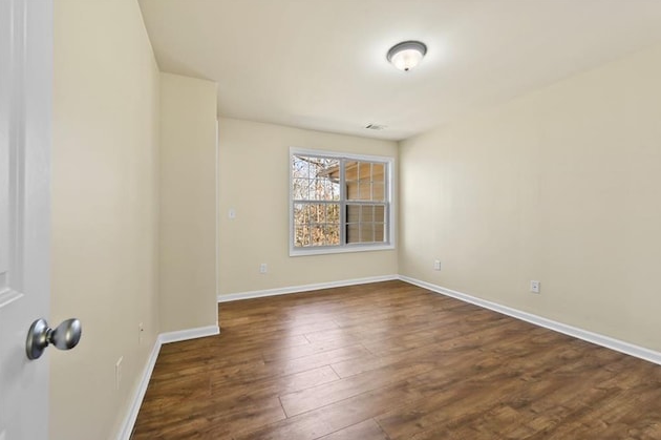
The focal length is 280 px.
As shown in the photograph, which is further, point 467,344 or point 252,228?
point 252,228

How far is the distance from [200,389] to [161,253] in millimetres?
1235

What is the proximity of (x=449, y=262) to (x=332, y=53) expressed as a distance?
120 inches

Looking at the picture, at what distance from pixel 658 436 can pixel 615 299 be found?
4.10 ft

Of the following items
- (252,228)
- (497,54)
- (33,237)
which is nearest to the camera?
(33,237)

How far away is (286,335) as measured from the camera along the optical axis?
8.50 ft

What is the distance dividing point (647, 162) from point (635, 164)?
70 millimetres

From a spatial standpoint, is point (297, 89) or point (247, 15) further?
point (297, 89)

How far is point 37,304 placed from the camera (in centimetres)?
53

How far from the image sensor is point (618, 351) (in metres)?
2.29

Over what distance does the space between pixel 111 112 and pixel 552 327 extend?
384cm

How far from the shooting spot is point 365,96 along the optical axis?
3000mm

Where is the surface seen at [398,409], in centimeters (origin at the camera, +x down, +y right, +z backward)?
(110, 39, -162)

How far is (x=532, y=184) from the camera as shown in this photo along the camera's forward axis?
2.92m

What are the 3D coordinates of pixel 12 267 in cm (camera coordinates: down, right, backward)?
(8, -52, -45)

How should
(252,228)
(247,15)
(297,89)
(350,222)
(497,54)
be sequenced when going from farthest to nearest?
(350,222) > (252,228) > (297,89) > (497,54) > (247,15)

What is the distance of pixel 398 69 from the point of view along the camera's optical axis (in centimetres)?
244

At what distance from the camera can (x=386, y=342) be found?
2.45 meters

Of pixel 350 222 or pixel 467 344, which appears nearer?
pixel 467 344

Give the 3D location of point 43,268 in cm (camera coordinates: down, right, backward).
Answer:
(10, -57, -55)

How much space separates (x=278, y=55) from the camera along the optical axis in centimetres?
224

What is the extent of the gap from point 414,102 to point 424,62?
0.85 metres

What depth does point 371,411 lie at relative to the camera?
160 centimetres
